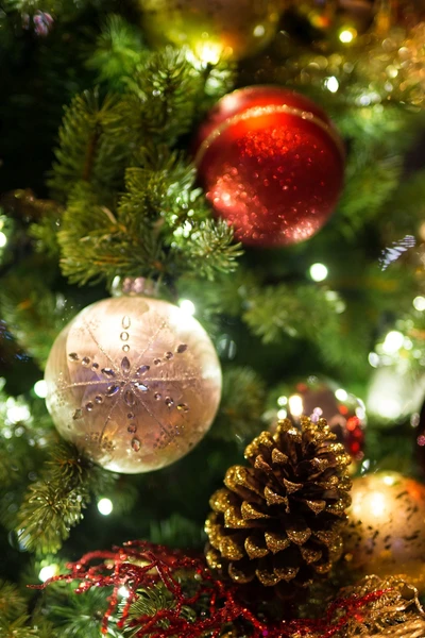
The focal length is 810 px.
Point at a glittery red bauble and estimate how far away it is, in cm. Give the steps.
Location: (270, 165)
Edge pixels: (244, 88), (298, 239)
Size in the image = sqrt((298 - 244)**2 + (239 - 88)**2) = 160 px
True size ~ 7.8 cm
Distance = focal length * true size / size in the image = 810 * 7.8 / 160 = 39.5 cm
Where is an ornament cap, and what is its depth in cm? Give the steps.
Location: (135, 286)
Edge pixels: (112, 286), (159, 287)
Size in the image = sqrt((159 - 112)**2 + (287 - 286)**2) = 47 px
True size ~ 2.4 cm
Distance = focal length * true size / size in the image = 810 * 2.4 / 47 = 41.4 cm
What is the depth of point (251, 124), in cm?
39.4
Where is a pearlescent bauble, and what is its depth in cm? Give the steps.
Location: (134, 384)
Edge pixels: (89, 307), (176, 458)
Size in the image = sqrt((176 - 89)**2 + (458 - 307)**2) = 174 px
True size ~ 7.8 cm
Distance = focal length * true size / size in the image = 810 * 7.8 / 174 = 36.3 cm
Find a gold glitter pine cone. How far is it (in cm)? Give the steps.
Location: (282, 508)
Edge pixels: (243, 583), (324, 419)
Size in the image = sqrt((324 - 243)**2 + (583 - 419)**2) = 183 px
True size ~ 7.9 cm
Distance = focal length * true size / size in the image = 810 * 7.9 / 183 = 35.0 cm
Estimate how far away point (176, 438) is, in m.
0.369
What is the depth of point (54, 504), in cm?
34.9
